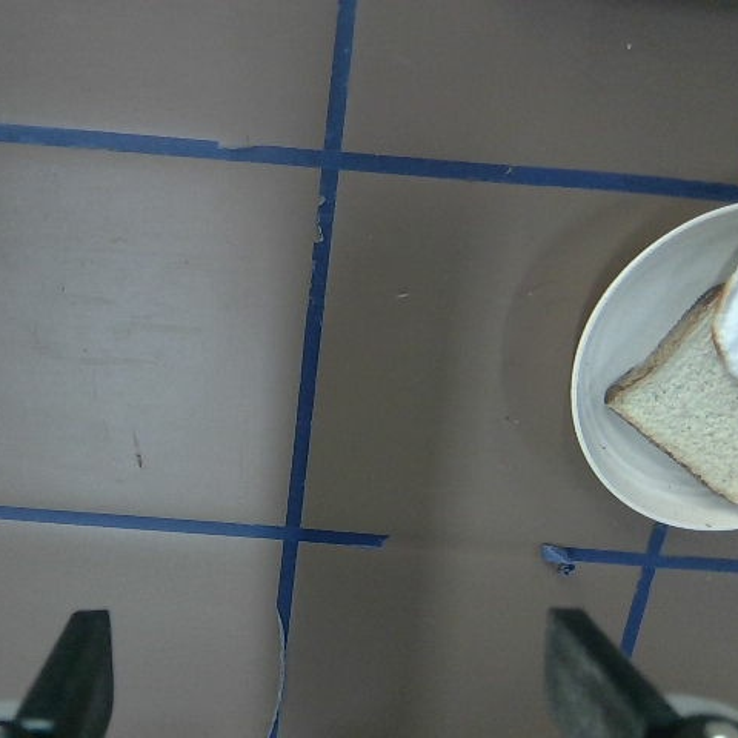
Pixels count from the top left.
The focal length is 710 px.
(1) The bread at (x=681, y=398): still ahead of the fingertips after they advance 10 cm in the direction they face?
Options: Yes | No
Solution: Yes
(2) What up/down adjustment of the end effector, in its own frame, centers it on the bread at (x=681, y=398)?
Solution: Up: 1.2 cm
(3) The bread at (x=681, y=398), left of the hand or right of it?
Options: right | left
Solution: right
